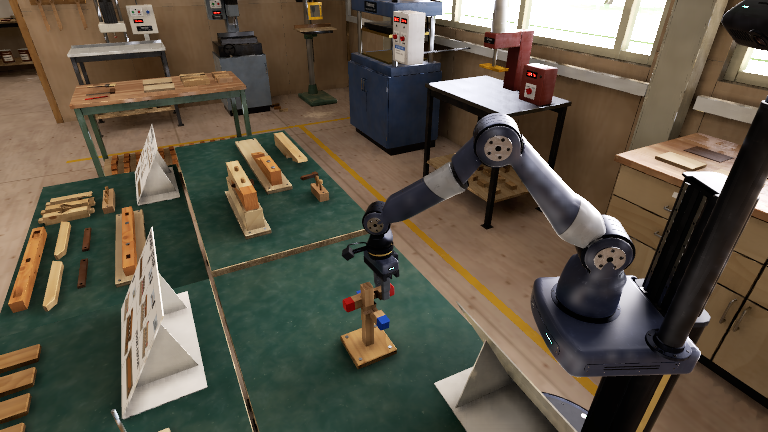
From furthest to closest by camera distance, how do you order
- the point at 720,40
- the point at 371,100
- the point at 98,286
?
the point at 371,100 → the point at 720,40 → the point at 98,286

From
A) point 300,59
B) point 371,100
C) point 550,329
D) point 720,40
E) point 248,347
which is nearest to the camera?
point 550,329

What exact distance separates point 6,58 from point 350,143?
687.7cm

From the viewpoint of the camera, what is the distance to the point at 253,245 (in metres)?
1.611

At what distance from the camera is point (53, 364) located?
115.7cm

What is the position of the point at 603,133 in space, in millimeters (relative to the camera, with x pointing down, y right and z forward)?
(-600, 1597, 3121)

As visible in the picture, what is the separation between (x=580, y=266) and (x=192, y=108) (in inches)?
234.29

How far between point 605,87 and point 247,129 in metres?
2.823

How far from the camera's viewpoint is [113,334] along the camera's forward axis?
125.0 cm

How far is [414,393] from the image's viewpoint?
1.081 m

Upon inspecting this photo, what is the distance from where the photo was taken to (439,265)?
2827mm

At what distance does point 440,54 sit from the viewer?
4611 millimetres

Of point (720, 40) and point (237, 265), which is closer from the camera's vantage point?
point (237, 265)

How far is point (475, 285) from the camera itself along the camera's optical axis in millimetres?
2651

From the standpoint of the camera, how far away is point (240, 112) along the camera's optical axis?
5.593 meters

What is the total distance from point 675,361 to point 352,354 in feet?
2.514

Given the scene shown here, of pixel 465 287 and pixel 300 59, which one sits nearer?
pixel 465 287

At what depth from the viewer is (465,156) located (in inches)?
36.07

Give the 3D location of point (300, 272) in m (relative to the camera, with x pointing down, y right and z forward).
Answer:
(0.198, -0.293, 1.503)

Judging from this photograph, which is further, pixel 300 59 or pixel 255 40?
pixel 300 59

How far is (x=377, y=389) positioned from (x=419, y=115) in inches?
141.45

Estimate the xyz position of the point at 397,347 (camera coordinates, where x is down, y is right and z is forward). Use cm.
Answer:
(37.1, 3.8, 121.1)

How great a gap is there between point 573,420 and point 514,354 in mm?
598
